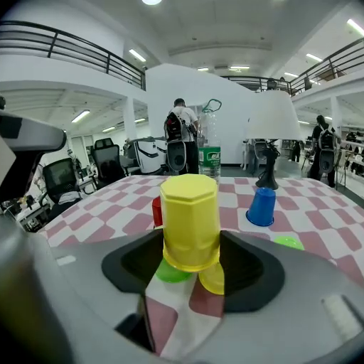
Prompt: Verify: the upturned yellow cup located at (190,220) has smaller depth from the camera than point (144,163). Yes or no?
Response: Yes

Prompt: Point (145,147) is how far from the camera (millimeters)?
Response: 2250 mm

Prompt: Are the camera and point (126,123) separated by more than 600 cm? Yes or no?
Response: No

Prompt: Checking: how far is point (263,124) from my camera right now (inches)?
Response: 9.9 in

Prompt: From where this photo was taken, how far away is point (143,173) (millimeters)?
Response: 2372 mm

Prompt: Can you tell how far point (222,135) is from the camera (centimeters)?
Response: 262.5 cm

